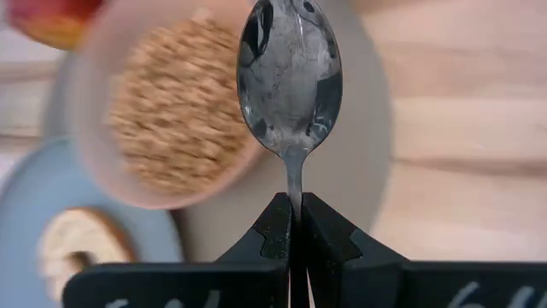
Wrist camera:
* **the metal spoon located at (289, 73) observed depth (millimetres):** 106
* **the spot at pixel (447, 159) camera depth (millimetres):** 202
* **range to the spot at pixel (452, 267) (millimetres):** 35
